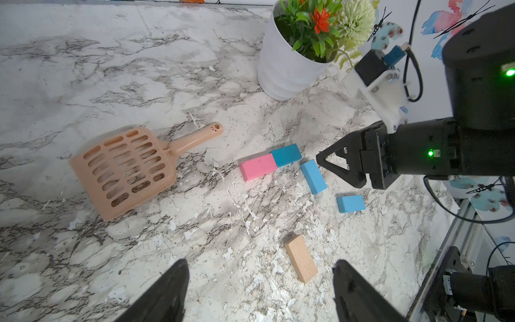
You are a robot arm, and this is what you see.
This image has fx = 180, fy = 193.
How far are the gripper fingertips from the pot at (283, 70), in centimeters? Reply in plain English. Right now, the pot is 29cm from the gripper tips.
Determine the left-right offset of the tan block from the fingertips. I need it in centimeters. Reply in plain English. Laterally, the tan block lies away from the gripper tips by 6cm to the right.
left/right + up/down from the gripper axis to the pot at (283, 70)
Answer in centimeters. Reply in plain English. To line the gripper up with the pot at (283, 70) in its own frame, it should move 4cm to the right and 8cm up.
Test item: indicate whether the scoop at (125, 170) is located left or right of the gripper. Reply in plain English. Horizontally, the scoop is offset from the gripper to the left.
